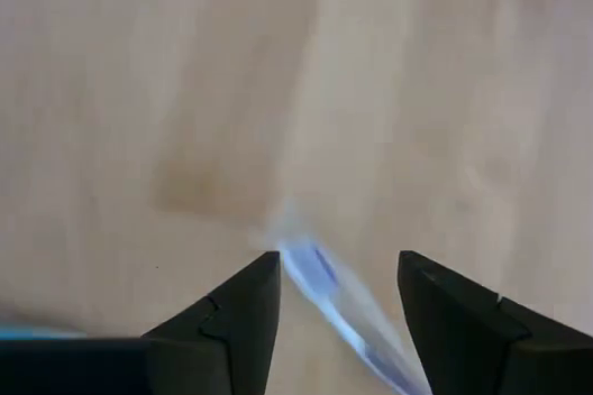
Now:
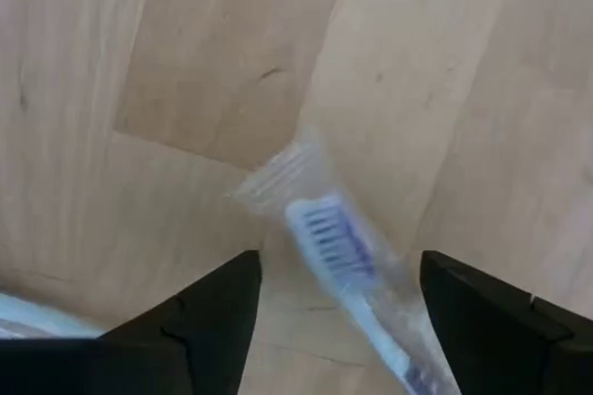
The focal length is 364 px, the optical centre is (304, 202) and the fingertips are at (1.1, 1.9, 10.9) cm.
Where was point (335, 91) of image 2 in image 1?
[301, 169]
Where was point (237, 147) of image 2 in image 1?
[242, 211]
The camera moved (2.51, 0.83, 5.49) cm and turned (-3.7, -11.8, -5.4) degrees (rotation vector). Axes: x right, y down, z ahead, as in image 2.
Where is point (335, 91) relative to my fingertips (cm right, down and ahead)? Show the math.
In image 1: (301, 169)
Lens distortion: small
Corrected for the turn = (301, 169) rotated by (3.7, 11.8, 5.4) degrees = (382, 148)
Disparity in y = 148 − 91 = 57 px
Pixels from centre = 148 − 202 = -54 px
Depth = (focal length × move down − pixels from centre × move ahead) / disparity = (364 × 0.83 − (-54) × 5.49) / 57 = (302.12 − (-296.46)) / 57 = 598.58 / 57 = 10.5 cm
Right of the camera = (x − centre x) × depth / focal length = (335 − 304) × 10.5 / 364 = 0.9 cm
Down from the camera = (y − centre y) × depth / focal length = (91 − 202) × 10.5 / 364 = -3.2 cm
Offset = (right, down, depth) − fingertips = (0.9, -3.2, 10.5) − (1.1, 1.9, 10.9) = (-0.2, -5.1, -0.4) cm
Is that point where the fingertips would close? no
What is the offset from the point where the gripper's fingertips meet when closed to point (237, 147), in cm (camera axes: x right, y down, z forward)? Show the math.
In image 1: (242, 211)
Lens distortion: small
Corrected for the turn = (242, 211) rotated by (3.7, 11.8, 5.4) degrees = (318, 185)
Disparity in x = 318 − 237 = 81 px
Pixels from centre = 318 − 304 = 14 px
Depth = (focal length × move right − pixels from centre × move ahead) / disparity = (364 × 2.51 − 14 × 5.49) / 81 = (913.64 − 76.86) / 81 = 836.78 / 81 = 10.3 cm
Right of the camera = (x − centre x) × depth / focal length = (237 − 304) × 10.3 / 364 = -1.9 cm
Down from the camera = (y − centre y) × depth / focal length = (147 − 202) × 10.3 / 364 = -1.6 cm
Offset = (right, down, depth) − fingertips = (-1.9, -1.6, 10.3) − (1.1, 1.9, 10.9) = (-3.0, -3.5, -0.6) cm
Is that point where the fingertips would close? no
